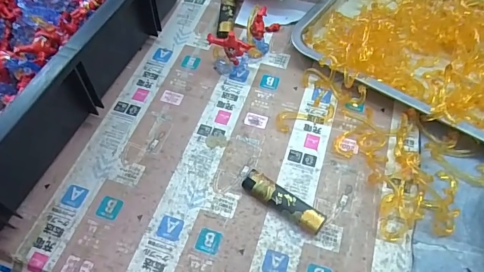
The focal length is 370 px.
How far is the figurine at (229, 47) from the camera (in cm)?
41.6
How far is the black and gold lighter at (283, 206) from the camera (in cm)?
33.7
